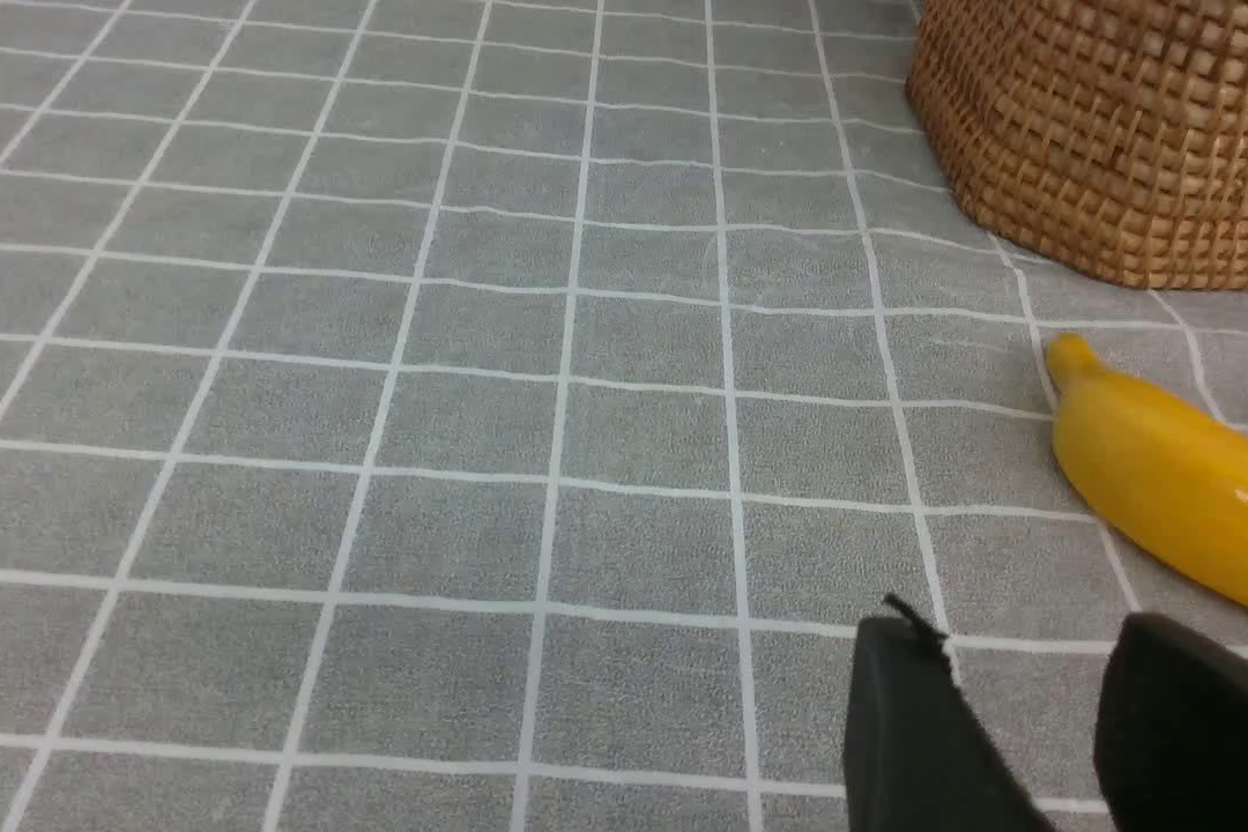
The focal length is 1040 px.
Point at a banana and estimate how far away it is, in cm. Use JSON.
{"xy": [1225, 506], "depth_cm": 24.0}
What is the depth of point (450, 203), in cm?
34.7
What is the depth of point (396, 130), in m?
0.377
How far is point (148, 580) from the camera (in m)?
0.233
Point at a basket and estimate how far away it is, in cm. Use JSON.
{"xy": [1133, 119], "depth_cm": 30.9}
